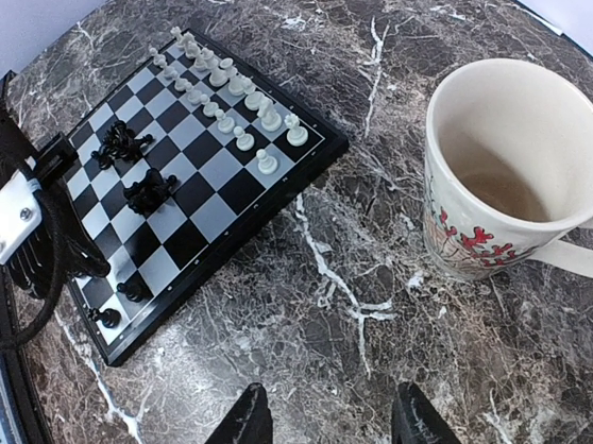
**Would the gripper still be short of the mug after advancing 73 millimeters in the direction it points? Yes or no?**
yes

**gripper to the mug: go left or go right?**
right

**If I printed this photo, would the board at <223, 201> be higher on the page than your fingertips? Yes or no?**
yes

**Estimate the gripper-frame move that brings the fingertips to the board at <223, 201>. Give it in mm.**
left 89 millimeters, down 28 millimeters, forward 205 millimeters

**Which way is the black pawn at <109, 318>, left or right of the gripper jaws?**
left

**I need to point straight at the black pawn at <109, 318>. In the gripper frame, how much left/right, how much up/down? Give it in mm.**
left 183 millimeters, down 100 millimeters

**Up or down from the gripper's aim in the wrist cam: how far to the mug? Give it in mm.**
up 32 millimeters

